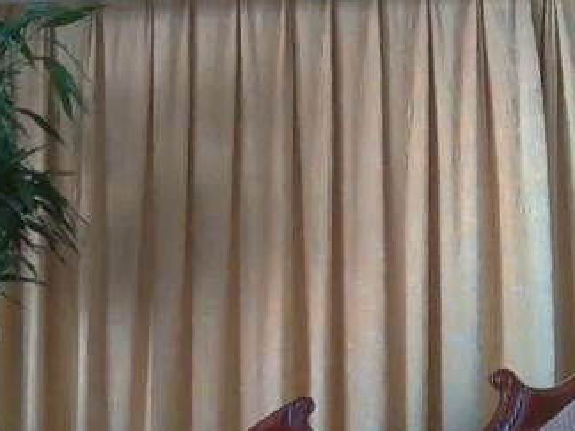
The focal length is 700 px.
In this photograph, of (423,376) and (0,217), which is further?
(423,376)

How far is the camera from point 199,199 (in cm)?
260.8

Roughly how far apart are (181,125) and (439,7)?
1028 millimetres

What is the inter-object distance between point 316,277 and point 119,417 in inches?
35.08

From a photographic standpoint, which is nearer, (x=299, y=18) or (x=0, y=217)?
(x=0, y=217)

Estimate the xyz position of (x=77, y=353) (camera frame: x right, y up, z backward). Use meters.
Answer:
(-0.778, -0.511, -2.532)

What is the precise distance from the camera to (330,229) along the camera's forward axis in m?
2.541

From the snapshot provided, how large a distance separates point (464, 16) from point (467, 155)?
509 mm

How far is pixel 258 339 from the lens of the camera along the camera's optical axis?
2.499m

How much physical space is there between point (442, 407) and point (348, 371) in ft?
1.151

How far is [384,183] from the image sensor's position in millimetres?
2551

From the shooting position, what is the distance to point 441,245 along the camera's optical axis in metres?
2.491

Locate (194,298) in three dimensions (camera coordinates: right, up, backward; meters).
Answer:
(-0.342, -0.308, -2.550)

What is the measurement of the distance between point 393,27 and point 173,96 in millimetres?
846

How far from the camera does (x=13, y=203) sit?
186.8 centimetres

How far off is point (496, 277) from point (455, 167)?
16.38 inches

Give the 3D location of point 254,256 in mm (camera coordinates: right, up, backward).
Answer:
(-120, -152, -2551)

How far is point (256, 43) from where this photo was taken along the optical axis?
8.808 ft

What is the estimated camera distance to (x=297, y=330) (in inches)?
98.22

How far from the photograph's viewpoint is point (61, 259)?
2.543 meters
